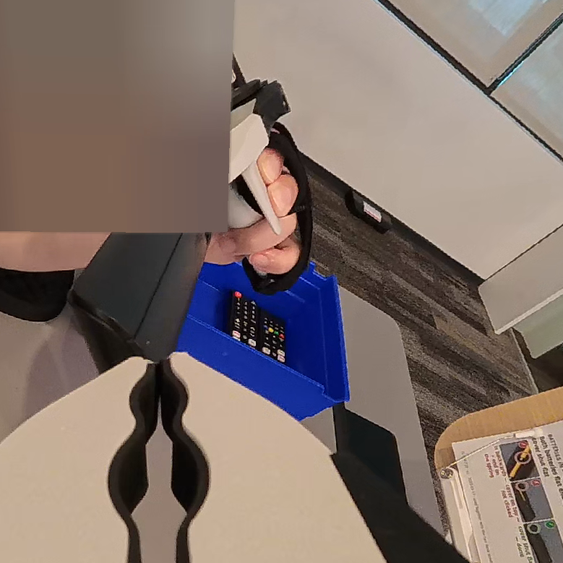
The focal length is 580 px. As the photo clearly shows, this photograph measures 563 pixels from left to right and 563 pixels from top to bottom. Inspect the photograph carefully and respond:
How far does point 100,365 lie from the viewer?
0.151 metres

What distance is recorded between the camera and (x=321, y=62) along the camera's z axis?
10.073 ft

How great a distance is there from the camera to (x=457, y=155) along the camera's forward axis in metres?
3.445

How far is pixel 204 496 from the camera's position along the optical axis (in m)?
0.083

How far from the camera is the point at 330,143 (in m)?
3.324

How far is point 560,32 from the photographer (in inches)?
125.54

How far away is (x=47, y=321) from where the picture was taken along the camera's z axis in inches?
22.00
